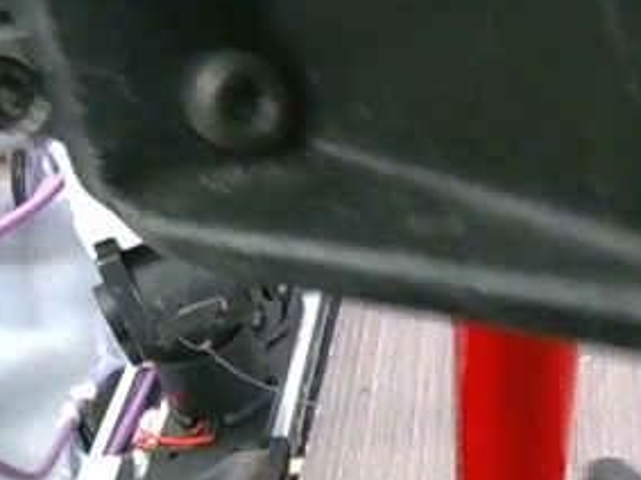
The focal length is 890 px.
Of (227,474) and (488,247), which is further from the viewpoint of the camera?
(227,474)

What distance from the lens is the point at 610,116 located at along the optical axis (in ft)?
0.143

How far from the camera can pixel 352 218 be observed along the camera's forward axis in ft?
0.187

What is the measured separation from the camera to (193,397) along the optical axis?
21.21 inches

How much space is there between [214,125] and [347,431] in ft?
1.599

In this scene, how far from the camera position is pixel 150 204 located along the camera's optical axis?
0.066m

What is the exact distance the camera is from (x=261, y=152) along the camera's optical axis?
0.068 meters

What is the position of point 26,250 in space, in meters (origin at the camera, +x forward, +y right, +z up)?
(0.779, -0.241, -0.011)

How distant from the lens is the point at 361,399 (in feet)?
1.826

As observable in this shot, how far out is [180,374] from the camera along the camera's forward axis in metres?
0.529

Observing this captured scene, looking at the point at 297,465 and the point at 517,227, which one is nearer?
the point at 517,227

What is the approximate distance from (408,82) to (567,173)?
0.013 m

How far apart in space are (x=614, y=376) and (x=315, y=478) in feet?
0.626

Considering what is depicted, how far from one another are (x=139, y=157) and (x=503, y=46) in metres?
0.030

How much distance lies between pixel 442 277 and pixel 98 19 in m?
0.031

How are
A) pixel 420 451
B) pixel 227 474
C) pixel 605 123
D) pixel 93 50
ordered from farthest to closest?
pixel 420 451 > pixel 227 474 > pixel 93 50 > pixel 605 123

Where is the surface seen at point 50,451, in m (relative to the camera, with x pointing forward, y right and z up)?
(0.567, -0.167, -0.133)

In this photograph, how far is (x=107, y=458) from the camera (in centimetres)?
56.3

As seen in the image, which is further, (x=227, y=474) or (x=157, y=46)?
(x=227, y=474)

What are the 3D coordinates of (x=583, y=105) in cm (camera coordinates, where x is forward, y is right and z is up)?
(4.5, 1.3, 0.7)

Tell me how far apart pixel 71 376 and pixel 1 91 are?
0.589 metres

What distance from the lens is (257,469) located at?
5.31 inches

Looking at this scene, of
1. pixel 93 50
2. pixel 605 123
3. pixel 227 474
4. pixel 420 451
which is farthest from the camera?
pixel 420 451
